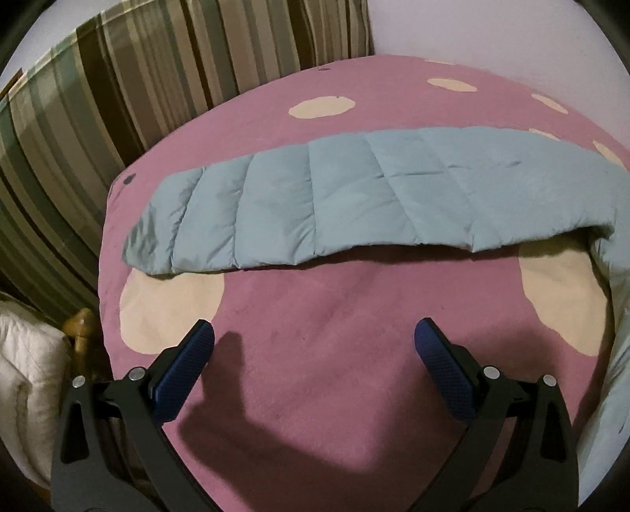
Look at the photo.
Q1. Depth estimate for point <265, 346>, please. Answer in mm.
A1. 109 millimeters

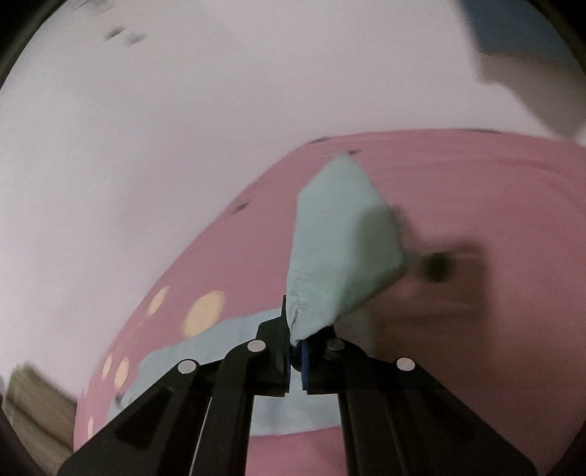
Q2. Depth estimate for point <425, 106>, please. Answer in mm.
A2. 438 millimeters

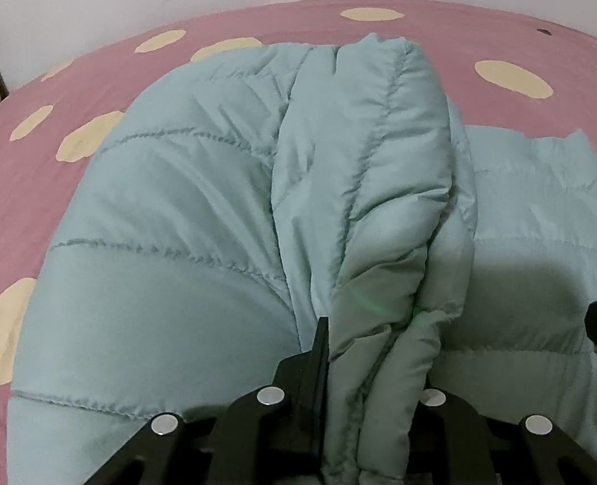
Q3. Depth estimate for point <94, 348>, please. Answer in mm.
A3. 94 millimeters

